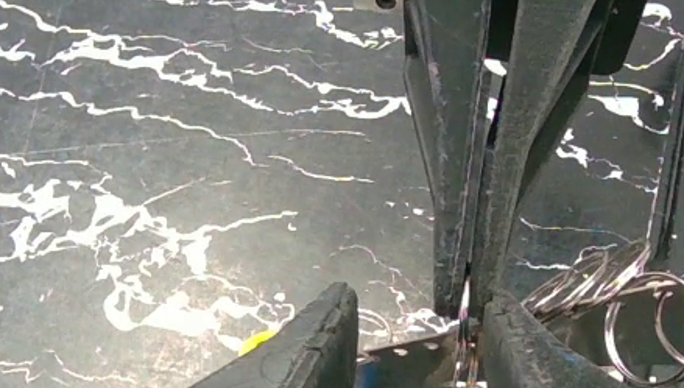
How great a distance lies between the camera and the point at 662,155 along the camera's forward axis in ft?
1.030

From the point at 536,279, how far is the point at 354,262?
0.080 meters

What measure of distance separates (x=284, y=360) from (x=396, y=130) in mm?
251

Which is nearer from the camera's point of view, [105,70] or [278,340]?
[278,340]

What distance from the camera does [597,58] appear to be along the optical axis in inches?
7.07

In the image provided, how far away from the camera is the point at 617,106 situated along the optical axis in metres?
0.334

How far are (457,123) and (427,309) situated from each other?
15.8 centimetres

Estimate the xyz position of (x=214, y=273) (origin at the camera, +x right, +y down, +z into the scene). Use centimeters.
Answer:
(-5.4, 3.5, 30.3)

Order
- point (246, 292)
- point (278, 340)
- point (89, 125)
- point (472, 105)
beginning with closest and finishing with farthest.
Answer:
point (278, 340)
point (472, 105)
point (246, 292)
point (89, 125)

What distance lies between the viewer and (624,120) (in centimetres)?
32.9

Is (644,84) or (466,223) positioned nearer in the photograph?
(466,223)

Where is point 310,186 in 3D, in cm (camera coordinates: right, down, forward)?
(-1.3, -0.3, 32.5)

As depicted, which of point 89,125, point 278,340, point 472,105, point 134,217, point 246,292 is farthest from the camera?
point 89,125

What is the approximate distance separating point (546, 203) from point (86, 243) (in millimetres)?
211

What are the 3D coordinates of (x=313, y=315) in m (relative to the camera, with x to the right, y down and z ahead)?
(-0.005, 0.022, 0.123)

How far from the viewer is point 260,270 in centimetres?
30.1

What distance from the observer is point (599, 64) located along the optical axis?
0.602 feet

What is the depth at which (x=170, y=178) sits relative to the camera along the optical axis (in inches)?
13.30

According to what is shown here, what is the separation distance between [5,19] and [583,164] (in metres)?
0.340

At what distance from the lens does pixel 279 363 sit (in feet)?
0.319

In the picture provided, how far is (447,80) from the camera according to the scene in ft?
0.444

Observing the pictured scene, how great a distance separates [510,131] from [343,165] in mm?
199

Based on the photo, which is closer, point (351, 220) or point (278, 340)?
point (278, 340)
